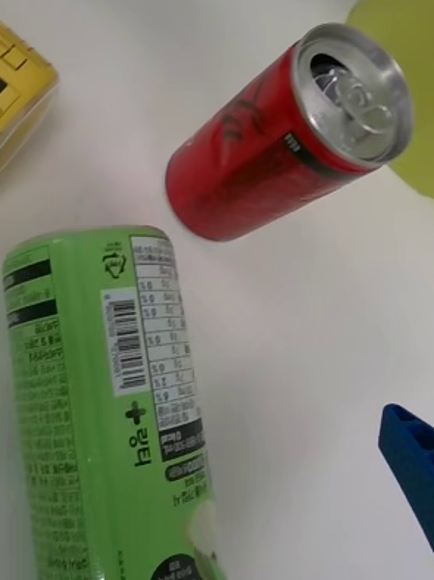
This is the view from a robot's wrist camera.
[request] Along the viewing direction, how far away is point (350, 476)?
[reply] 29.6 cm.
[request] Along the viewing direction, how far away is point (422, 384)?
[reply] 33.3 cm.
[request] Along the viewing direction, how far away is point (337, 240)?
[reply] 32.2 cm.
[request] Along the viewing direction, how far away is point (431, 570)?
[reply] 31.1 cm.
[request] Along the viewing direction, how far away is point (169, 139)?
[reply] 27.9 cm.
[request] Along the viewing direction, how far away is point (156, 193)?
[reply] 27.0 cm.
